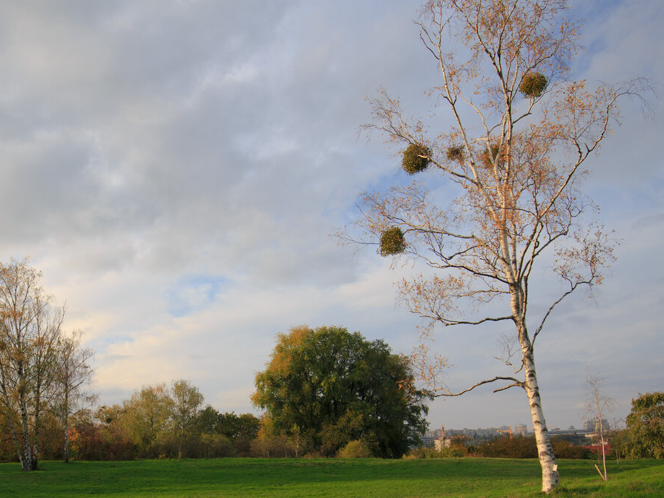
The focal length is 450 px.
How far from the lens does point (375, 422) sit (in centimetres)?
4395

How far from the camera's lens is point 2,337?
109 ft

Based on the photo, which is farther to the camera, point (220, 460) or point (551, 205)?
point (220, 460)

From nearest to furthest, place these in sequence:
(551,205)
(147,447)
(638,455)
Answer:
(551,205) → (638,455) → (147,447)

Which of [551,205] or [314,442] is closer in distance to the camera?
[551,205]

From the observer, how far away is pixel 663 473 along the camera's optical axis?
17011 millimetres

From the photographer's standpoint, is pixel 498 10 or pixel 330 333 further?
pixel 330 333

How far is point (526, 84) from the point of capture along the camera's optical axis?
13.9 m

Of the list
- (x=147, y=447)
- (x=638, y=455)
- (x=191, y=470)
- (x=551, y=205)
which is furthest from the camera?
(x=147, y=447)

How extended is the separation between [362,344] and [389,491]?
26.2 metres

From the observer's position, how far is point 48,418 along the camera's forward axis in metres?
35.6

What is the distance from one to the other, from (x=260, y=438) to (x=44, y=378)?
72.5 feet

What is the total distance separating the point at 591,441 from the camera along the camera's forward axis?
18.8 meters

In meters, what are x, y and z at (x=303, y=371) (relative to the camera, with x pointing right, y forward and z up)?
(-2.94, 45.56, -12.61)

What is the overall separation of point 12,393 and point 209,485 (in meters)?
18.4

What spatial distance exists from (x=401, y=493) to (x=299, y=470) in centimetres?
1235

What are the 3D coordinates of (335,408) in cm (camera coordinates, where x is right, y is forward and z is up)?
(32, 4530, -1629)

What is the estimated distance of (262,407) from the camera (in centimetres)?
4434

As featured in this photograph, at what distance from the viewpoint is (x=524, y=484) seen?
21.6 meters

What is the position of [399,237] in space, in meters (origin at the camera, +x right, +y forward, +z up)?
(1.99, 13.51, 0.33)

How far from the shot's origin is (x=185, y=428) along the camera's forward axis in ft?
173

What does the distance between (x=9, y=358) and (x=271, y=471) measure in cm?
2171

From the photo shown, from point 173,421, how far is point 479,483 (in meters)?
40.4
